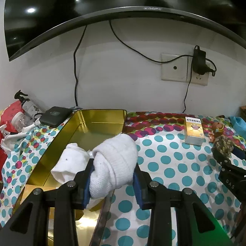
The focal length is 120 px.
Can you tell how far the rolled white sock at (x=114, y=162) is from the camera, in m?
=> 0.094 m.
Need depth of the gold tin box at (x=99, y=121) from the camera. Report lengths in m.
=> 0.351 m.
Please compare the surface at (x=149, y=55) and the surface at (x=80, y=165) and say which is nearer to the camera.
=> The surface at (x=80, y=165).
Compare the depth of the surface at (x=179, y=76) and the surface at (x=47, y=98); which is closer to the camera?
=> The surface at (x=179, y=76).
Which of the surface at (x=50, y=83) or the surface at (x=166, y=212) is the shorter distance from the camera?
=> The surface at (x=166, y=212).
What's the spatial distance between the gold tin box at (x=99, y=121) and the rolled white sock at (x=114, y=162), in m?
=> 0.268 m.
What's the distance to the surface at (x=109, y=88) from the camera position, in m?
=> 0.375 m.
